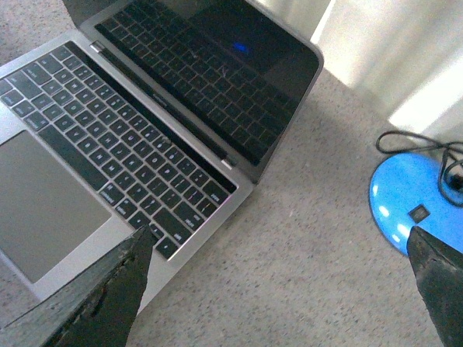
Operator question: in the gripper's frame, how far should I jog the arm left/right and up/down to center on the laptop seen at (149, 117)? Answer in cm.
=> Left by 12.4 cm and down by 6.3 cm.
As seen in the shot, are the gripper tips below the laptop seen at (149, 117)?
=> Yes.
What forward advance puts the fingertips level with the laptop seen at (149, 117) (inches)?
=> 10.3 in.
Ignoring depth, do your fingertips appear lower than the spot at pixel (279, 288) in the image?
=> No.
